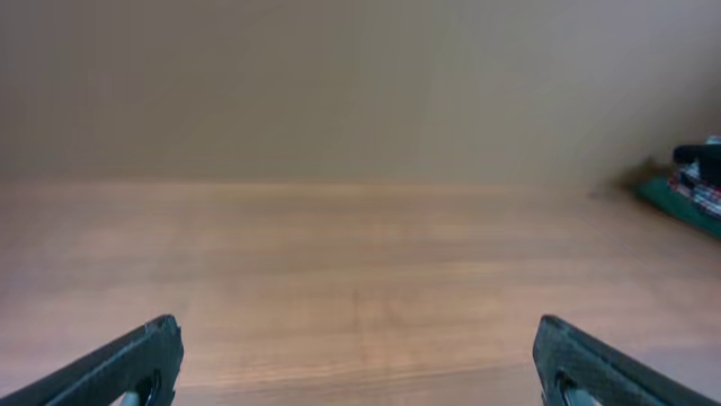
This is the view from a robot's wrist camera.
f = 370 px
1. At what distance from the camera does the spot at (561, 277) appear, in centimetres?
About 44.4 cm.
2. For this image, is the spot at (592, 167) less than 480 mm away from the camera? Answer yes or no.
No.
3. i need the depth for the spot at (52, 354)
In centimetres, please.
Estimated at 28.9 cm.
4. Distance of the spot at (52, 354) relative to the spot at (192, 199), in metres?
Best guess: 0.277 m.
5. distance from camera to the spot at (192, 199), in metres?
Estimated at 0.535 m.
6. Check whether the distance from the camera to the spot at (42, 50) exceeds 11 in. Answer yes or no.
Yes.
